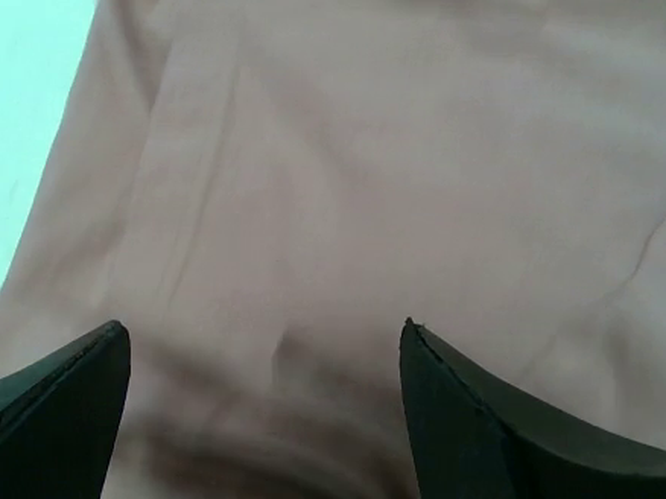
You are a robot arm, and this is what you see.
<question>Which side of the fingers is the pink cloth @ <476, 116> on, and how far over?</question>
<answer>7.1 centimeters to the right</answer>
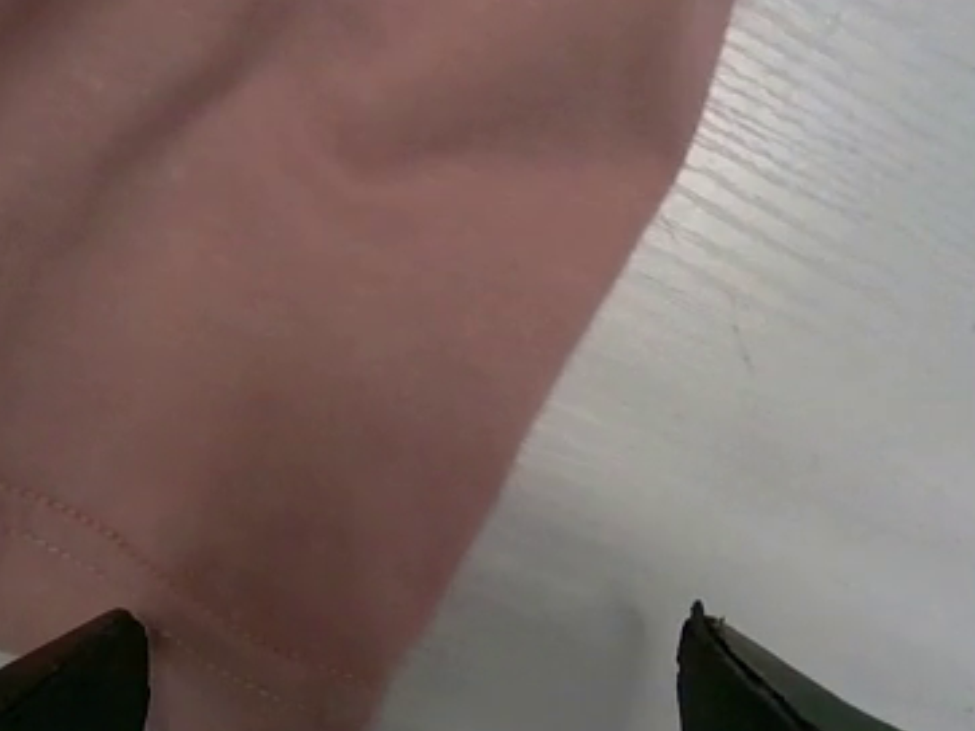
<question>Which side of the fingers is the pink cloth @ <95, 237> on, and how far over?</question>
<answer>4.6 centimeters to the left</answer>
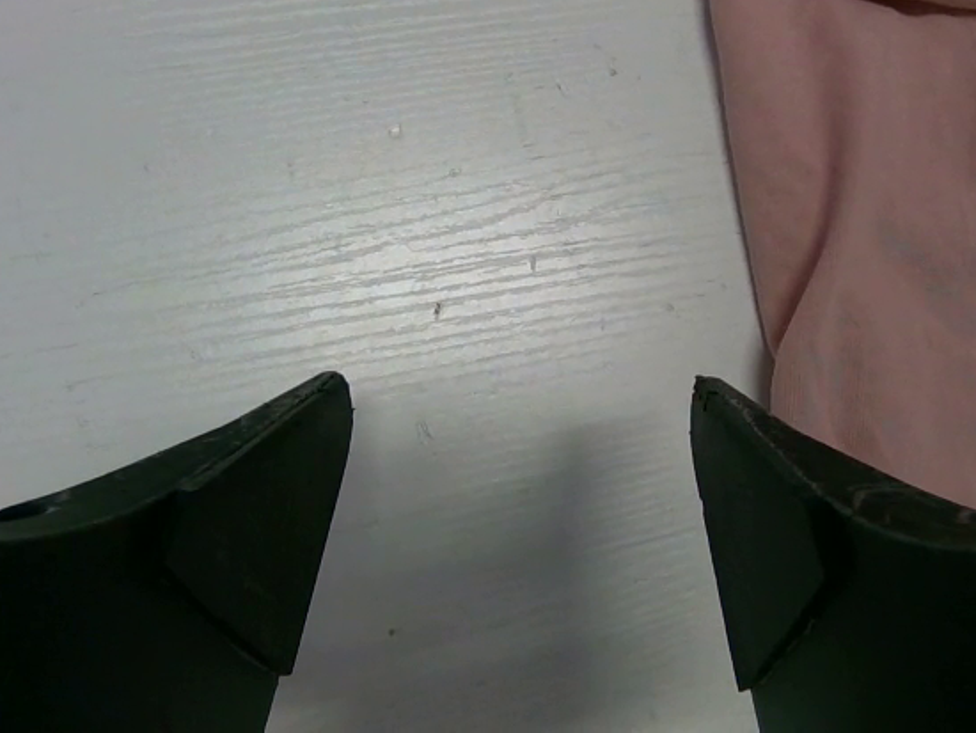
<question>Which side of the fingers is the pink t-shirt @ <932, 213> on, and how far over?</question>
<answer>12.9 centimeters to the right</answer>
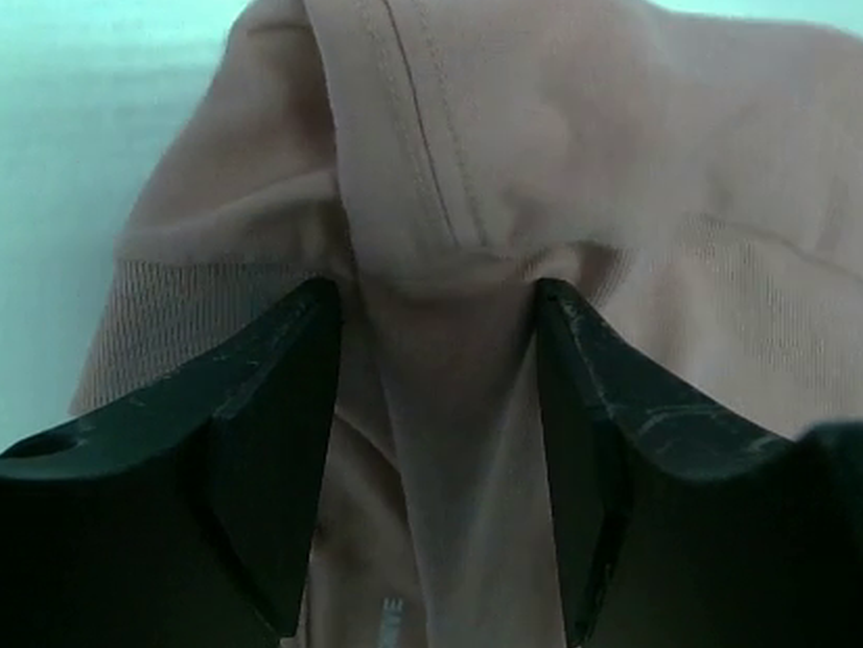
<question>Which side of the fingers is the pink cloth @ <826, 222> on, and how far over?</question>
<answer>7.7 centimeters to the right</answer>
